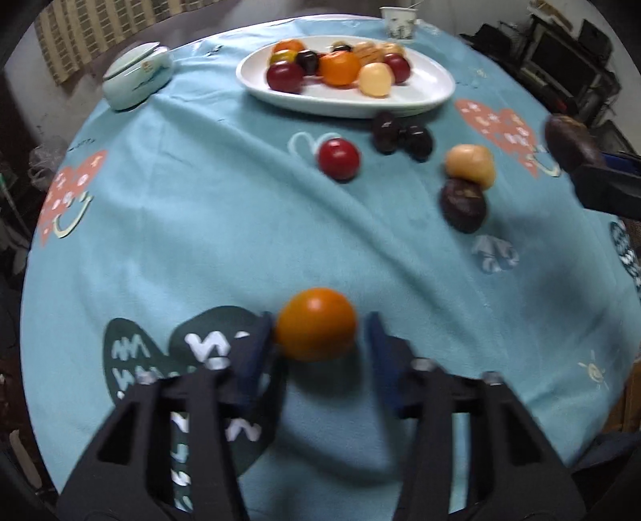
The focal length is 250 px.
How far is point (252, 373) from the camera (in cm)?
7.6
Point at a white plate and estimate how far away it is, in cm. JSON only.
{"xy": [430, 85], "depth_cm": 22.8}
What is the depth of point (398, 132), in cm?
17.4
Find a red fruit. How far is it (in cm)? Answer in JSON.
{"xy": [339, 158], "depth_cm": 16.1}
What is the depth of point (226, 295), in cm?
13.8
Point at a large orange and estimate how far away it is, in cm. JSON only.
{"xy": [317, 322], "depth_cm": 10.2}
